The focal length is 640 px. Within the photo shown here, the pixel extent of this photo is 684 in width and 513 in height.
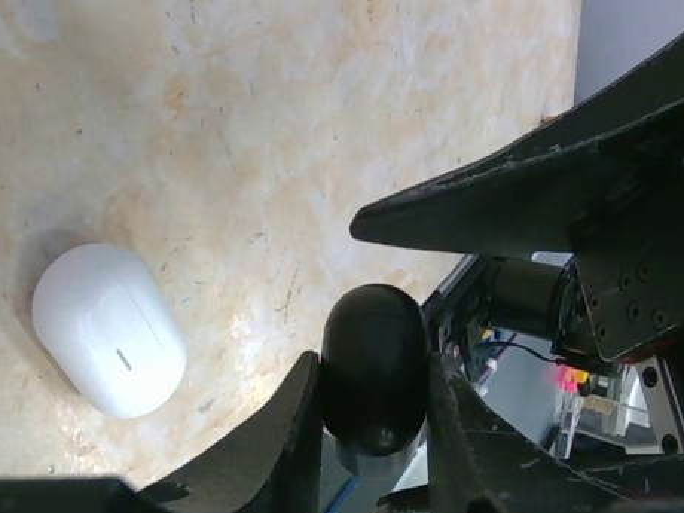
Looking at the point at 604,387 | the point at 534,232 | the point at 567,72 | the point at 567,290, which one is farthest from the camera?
the point at 604,387

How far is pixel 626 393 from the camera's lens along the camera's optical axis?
1.29m

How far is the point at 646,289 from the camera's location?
0.18 m

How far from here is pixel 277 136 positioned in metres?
0.29

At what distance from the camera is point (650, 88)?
155 millimetres

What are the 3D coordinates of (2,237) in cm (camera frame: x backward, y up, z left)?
(-19.4, 0.5, 9.9)

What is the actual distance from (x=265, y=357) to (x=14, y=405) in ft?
0.42

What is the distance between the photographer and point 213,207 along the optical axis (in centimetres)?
26.4

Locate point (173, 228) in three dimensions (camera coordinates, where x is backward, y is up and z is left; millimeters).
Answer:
(-248, 10, 64)

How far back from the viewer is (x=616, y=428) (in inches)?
49.80

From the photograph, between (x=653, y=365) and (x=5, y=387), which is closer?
(x=653, y=365)

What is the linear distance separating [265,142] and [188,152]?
0.146 ft

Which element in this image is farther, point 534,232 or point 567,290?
point 567,290

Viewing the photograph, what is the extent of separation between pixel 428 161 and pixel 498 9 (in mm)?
134

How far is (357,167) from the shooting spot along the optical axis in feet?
1.14

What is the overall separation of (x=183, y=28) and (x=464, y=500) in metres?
0.20

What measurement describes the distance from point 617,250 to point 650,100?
0.05 meters

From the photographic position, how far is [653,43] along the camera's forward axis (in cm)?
65.6

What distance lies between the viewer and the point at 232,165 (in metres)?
0.27

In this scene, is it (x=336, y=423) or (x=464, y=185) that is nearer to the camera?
(x=336, y=423)

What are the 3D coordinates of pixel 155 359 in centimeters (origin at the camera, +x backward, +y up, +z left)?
(-22.1, -3.5, 6.3)

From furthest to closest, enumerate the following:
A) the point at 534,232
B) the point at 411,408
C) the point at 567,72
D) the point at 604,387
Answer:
the point at 604,387, the point at 567,72, the point at 534,232, the point at 411,408

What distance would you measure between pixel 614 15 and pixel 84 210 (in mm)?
624
